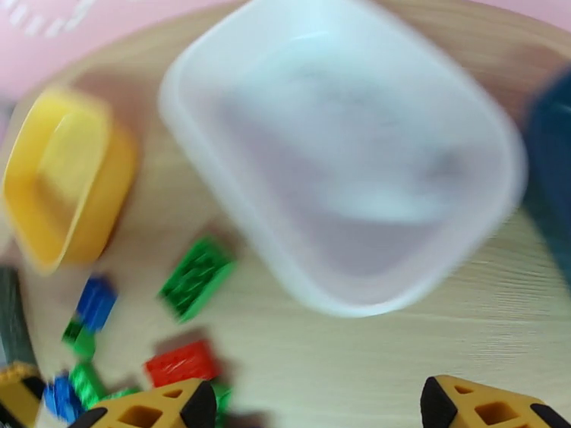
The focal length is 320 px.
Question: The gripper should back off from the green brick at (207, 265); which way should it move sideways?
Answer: right

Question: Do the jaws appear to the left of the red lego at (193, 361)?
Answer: no

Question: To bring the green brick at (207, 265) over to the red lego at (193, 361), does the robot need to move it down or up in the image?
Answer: down

